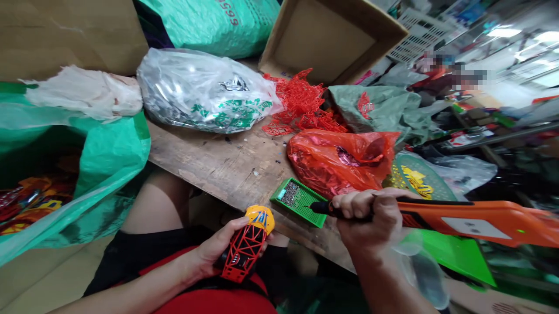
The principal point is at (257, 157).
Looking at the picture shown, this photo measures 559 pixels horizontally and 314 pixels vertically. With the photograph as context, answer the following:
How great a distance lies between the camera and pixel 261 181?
352mm

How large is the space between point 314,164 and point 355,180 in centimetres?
10.4

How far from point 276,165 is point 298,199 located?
5.01 inches

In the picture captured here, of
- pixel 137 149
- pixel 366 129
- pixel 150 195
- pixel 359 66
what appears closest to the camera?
pixel 137 149

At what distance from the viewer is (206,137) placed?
36.4 cm

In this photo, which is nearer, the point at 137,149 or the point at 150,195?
the point at 137,149

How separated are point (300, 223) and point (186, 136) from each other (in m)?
0.395

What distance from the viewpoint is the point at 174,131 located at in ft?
1.116

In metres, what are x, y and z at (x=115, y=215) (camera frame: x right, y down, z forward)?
(-0.472, 0.254, 0.459)

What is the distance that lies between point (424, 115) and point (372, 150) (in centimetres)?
39.4

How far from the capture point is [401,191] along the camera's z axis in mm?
168

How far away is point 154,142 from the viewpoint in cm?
31.2

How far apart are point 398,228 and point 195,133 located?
1.380 feet

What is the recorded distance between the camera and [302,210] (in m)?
0.333

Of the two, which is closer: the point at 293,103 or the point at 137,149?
the point at 137,149

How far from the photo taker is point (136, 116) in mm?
299

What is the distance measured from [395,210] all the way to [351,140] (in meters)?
0.280

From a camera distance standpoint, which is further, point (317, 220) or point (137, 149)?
point (317, 220)

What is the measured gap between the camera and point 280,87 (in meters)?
0.487

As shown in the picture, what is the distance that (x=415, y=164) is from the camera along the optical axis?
556mm

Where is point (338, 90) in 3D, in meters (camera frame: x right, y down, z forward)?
(0.278, -0.305, 0.475)

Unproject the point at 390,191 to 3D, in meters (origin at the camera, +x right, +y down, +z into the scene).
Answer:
(0.163, 0.055, 0.171)

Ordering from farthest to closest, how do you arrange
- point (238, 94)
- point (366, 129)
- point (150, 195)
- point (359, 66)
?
point (359, 66)
point (366, 129)
point (238, 94)
point (150, 195)
